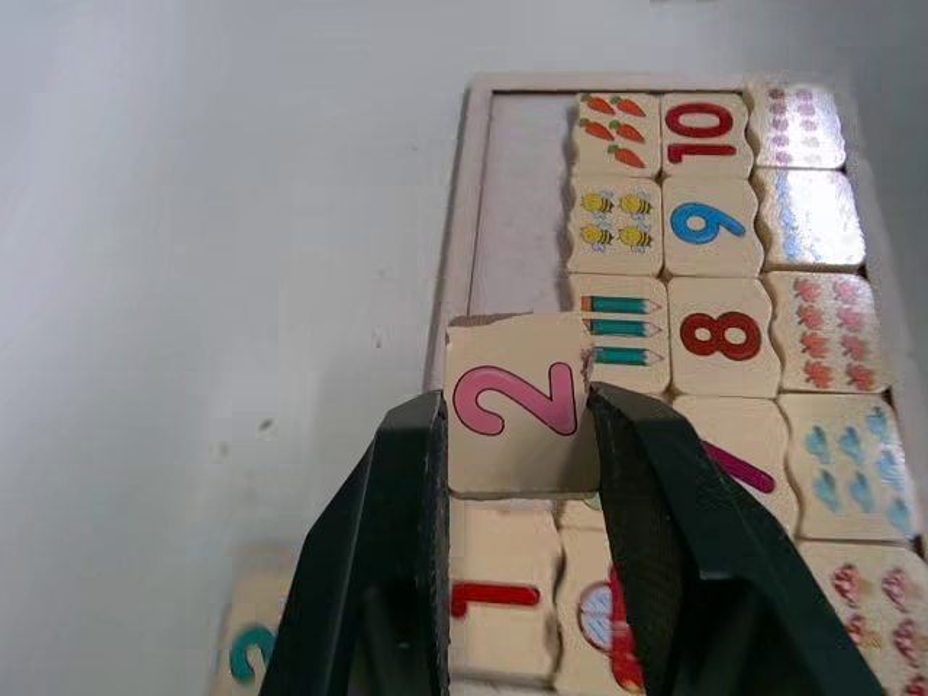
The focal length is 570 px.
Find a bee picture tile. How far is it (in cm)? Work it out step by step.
Location: (614, 224)
Opposite edges: (568, 223), (660, 227)
Span in the image = √((660 − 568)² + (227 − 223)²) = 92 px
Actual span ≈ 2.7 cm
Depth = focal length × actual span ÷ span in the image = 570 × 2.7 ÷ 92 = 16.7 cm
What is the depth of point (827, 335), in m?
0.154
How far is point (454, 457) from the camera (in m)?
0.098
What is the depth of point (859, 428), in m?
0.143
